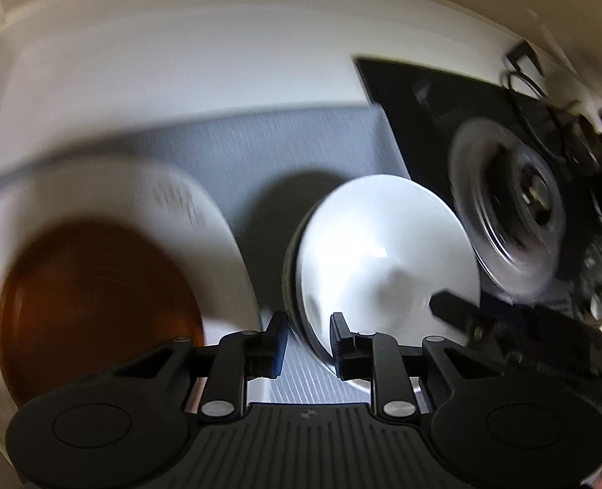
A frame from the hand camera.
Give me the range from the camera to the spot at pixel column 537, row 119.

0.348 metres

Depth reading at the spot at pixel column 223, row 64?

0.230 metres

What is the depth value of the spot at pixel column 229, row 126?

0.211 metres

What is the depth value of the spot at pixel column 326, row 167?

0.224 metres

